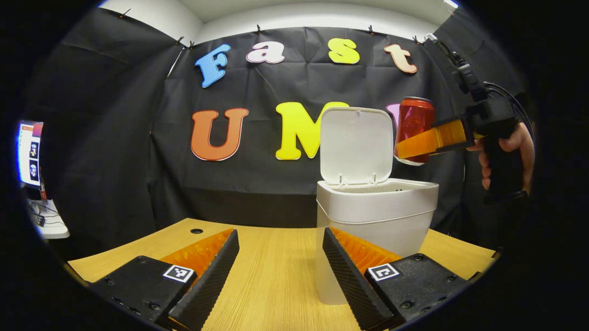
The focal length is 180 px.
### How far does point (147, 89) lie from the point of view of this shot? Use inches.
22

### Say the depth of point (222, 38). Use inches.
29

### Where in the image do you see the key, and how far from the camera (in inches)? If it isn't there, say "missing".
missing

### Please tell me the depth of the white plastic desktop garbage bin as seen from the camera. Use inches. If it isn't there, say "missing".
8

